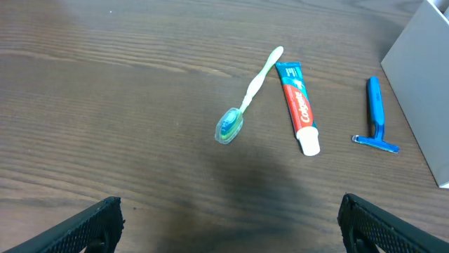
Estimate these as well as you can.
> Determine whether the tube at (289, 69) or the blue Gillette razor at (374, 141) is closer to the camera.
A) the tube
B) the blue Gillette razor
B) the blue Gillette razor
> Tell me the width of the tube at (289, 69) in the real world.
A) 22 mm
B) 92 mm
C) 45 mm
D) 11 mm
A) 22 mm
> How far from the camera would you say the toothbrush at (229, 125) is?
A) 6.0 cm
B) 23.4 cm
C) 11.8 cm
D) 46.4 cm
B) 23.4 cm
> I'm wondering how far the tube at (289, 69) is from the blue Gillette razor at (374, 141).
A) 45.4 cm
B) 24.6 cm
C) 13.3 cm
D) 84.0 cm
C) 13.3 cm
